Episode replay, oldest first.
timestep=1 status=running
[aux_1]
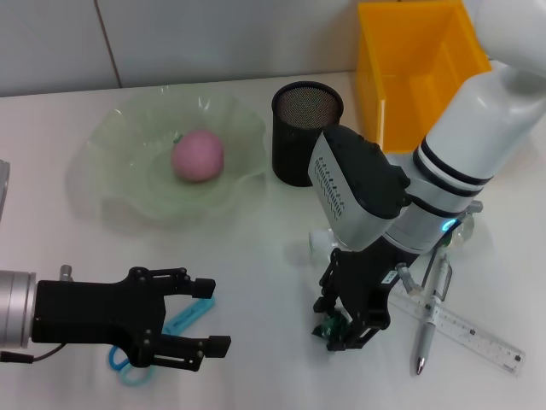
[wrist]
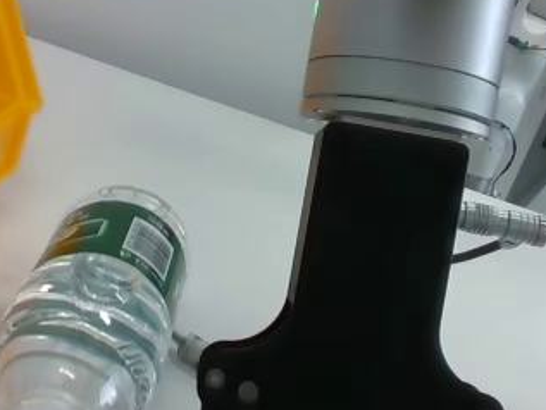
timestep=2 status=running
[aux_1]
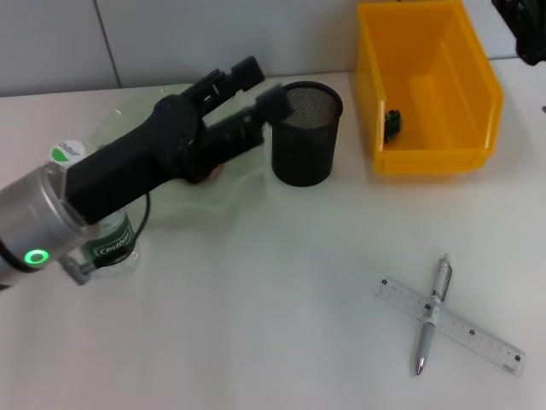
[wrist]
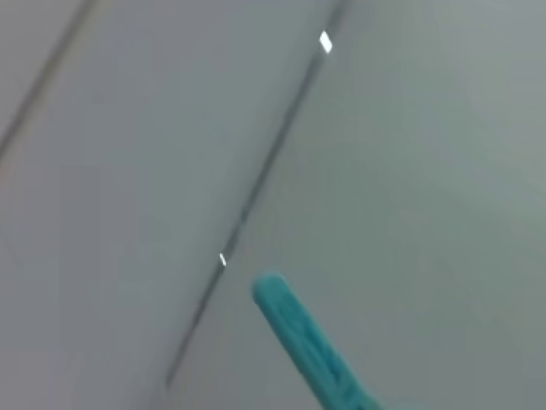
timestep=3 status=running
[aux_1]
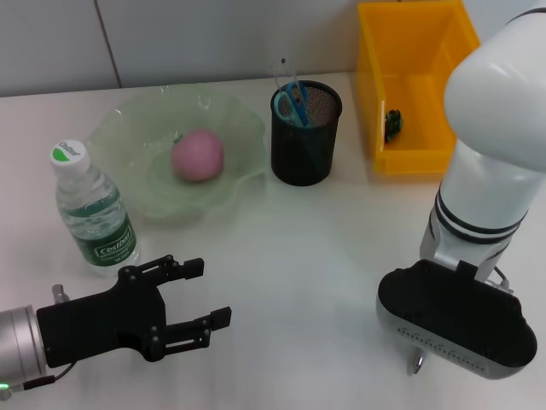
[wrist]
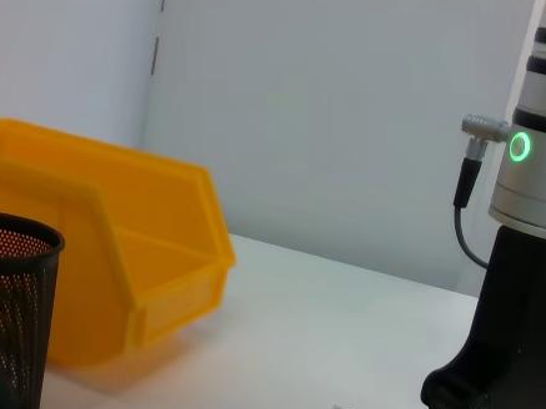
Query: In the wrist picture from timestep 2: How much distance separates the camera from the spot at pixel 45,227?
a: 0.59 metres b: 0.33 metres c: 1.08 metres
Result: a: 0.59 metres
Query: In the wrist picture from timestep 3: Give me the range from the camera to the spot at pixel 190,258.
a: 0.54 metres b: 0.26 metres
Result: a: 0.54 metres
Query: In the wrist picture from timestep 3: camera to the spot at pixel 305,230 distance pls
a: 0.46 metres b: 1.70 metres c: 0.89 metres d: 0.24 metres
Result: c: 0.89 metres
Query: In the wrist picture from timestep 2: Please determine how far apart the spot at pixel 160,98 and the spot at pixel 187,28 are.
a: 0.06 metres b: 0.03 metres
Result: a: 0.06 metres
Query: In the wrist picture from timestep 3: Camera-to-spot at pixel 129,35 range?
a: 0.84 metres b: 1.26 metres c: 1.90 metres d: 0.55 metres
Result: a: 0.84 metres
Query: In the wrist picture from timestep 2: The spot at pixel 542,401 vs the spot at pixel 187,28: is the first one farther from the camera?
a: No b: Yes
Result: b: Yes
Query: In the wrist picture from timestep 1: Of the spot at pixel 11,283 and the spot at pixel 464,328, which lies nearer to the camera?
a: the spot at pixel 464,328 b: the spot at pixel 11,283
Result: b: the spot at pixel 11,283
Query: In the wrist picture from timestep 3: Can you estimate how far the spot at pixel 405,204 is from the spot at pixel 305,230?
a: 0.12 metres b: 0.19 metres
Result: a: 0.12 metres
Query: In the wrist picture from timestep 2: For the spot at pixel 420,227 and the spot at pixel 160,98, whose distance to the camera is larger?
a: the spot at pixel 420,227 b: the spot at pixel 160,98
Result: a: the spot at pixel 420,227
